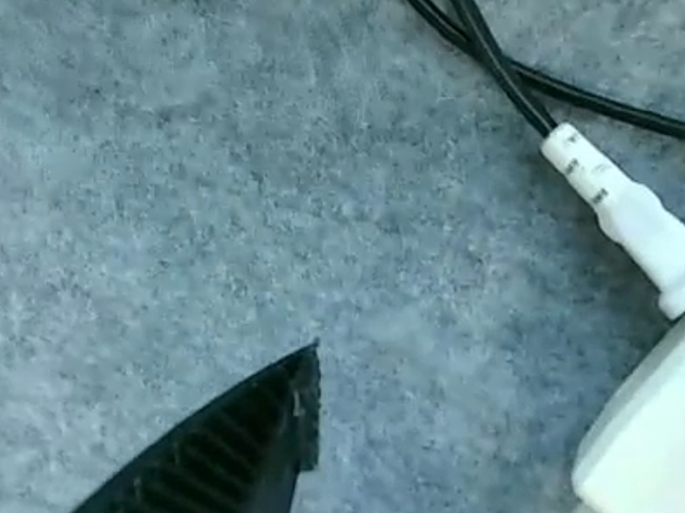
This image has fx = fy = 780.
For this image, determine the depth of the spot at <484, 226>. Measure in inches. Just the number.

6.9

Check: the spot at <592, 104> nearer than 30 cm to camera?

Yep

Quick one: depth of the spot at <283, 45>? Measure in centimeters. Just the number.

18.8

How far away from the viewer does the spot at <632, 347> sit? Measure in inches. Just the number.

6.6

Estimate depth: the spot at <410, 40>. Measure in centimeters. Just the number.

18.0

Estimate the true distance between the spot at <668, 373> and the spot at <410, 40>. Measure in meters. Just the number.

0.092

